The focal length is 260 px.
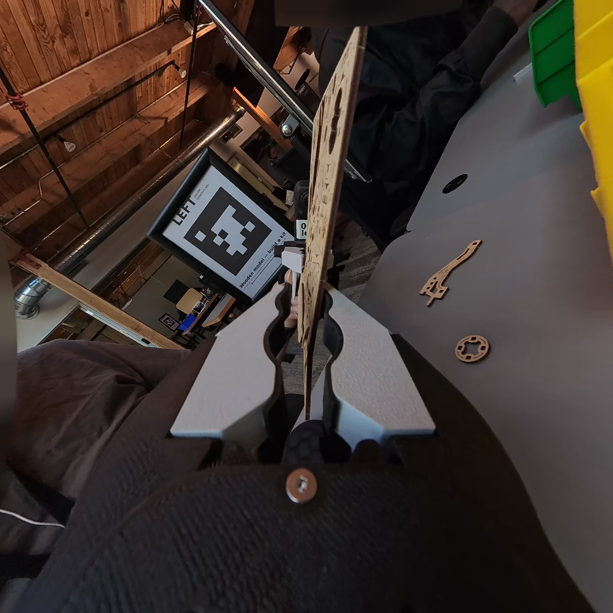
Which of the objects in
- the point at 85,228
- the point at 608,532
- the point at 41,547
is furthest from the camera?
the point at 85,228

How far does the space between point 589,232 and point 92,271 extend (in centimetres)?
605.4

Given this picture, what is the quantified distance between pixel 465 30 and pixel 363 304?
2.417 ft

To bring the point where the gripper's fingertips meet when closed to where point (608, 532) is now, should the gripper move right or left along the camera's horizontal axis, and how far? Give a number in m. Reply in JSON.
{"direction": "right", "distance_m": 0.113}

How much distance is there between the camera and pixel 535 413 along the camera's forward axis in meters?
0.133

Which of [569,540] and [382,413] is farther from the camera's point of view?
[569,540]

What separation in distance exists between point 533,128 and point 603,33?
162 mm

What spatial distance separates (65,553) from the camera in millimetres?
45

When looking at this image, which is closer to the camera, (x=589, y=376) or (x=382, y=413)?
(x=382, y=413)

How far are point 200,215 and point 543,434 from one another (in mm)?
662

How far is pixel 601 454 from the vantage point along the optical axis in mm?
108

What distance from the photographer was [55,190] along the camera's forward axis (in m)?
3.697

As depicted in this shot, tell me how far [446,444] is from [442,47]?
0.820 m

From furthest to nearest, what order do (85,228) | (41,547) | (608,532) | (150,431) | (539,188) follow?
(85,228) → (41,547) → (539,188) → (608,532) → (150,431)

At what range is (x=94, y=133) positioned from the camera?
12.520ft

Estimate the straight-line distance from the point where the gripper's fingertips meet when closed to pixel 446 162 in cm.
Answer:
44.4

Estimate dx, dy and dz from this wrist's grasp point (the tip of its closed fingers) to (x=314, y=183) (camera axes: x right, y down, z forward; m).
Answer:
(0.006, -0.061, 0.002)

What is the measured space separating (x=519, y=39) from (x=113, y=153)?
5.311m

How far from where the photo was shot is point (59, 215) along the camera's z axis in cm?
416.9

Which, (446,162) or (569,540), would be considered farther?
(446,162)

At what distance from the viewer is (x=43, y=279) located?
11.427 feet

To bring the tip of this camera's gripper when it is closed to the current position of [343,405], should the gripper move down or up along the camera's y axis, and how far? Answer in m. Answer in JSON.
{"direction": "down", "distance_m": 0.040}

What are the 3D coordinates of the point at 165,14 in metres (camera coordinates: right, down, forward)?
(-1.867, -3.881, 3.414)

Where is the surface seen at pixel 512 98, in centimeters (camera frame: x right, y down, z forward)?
(32.5, -32.8, 40.5)

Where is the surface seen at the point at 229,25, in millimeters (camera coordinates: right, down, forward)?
(-96, -350, 320)

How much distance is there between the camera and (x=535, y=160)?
269mm

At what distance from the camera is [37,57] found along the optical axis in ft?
8.305
